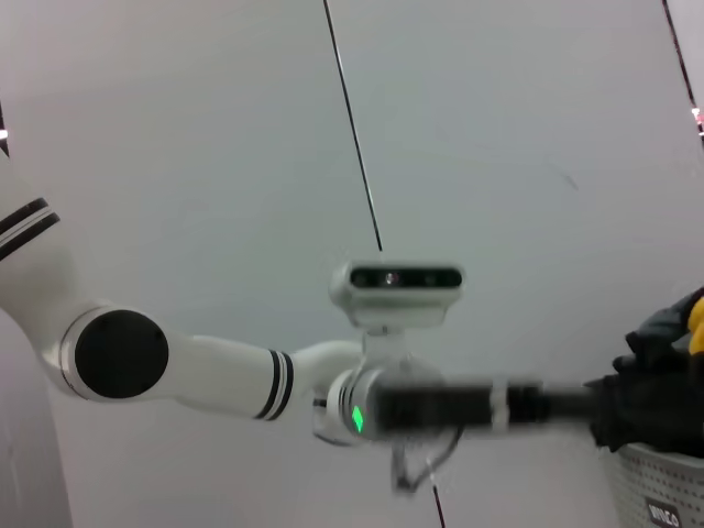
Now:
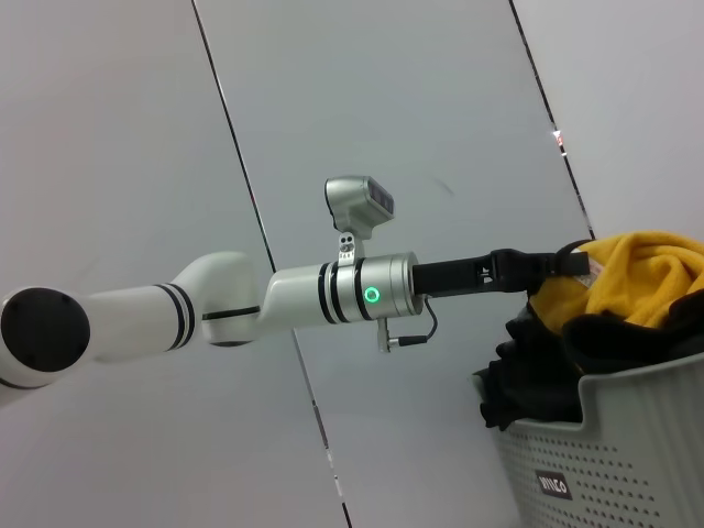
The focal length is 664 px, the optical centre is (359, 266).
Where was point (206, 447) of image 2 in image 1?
[306, 427]
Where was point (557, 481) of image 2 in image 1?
[669, 513]
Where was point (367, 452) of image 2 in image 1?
[466, 450]
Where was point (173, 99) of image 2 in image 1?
[296, 82]
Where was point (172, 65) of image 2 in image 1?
[297, 47]
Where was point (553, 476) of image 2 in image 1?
[665, 508]
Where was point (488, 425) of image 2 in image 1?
[598, 443]
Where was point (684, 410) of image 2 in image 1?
out of view
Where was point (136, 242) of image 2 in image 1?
[253, 222]
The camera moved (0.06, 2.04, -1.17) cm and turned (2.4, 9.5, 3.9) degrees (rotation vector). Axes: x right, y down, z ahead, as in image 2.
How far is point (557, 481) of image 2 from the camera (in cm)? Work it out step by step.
In image 1: (669, 513)
Lens distortion: small
With the camera's turn undone = (669, 513) rotated by (-2.4, -9.5, -3.9) degrees = (563, 512)
Shift in y = 512 − 481 = 31 px
Pixels from centre = 512 − 266 = 246 px
Depth = (focal length × move down − pixels from centre × move ahead) / shift = (664 × 2.04 − 246 × (-1.17)) / 31 = (1354.56 − (-287.82)) / 31 = 1642.38 / 31 = 53.0 cm
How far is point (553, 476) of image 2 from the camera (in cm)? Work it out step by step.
In image 1: (665, 508)
Lens distortion: small
With the camera's turn undone = (665, 508) rotated by (-2.4, -9.5, -3.9) degrees = (559, 507)
Shift in y = 507 − 476 = 31 px
Pixels from centre = 507 − 266 = 241 px
Depth = (focal length × move down − pixels from centre × move ahead) / shift = (664 × 2.04 − 241 × (-1.17)) / 31 = (1354.56 − (-281.97)) / 31 = 1636.53 / 31 = 52.8 cm
